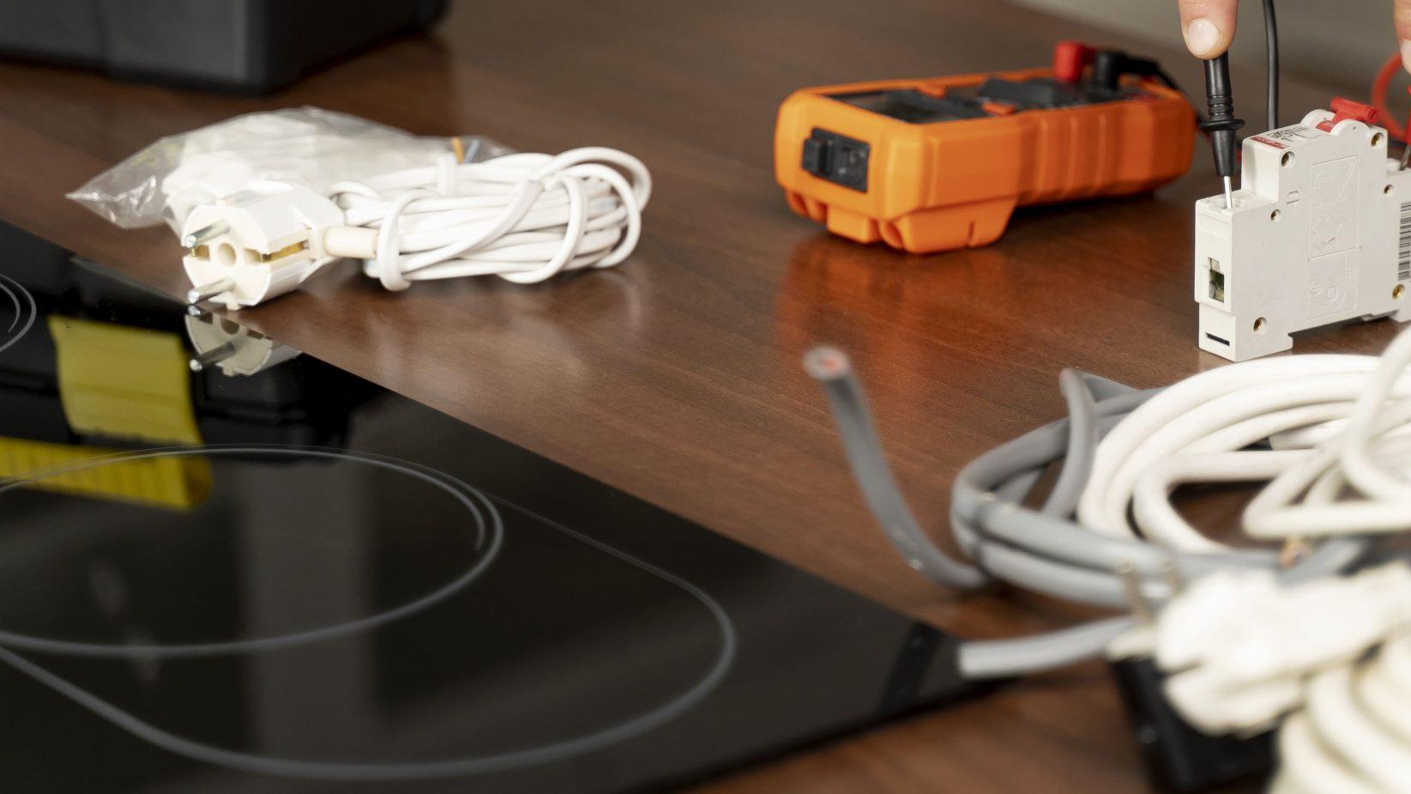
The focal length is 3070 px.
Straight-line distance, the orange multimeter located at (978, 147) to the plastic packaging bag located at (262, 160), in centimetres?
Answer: 27.2 centimetres.
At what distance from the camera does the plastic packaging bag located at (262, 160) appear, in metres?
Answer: 1.153 metres.
